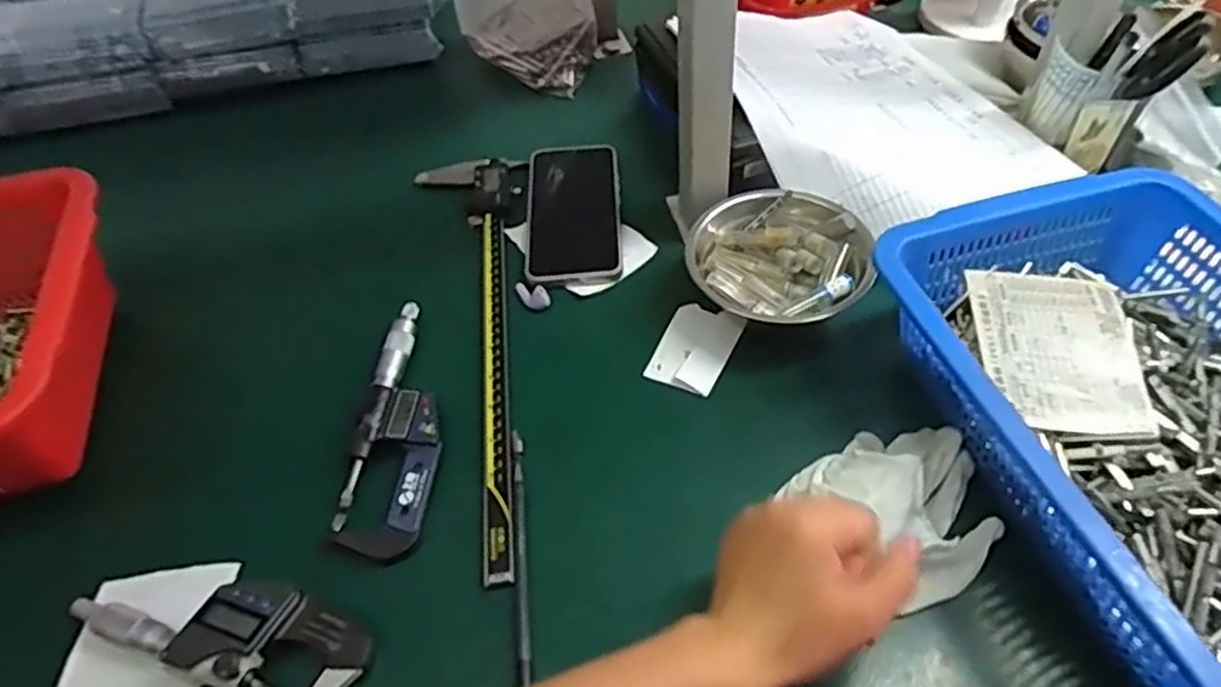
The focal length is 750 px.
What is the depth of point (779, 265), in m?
0.51
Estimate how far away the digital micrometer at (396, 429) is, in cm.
47.5
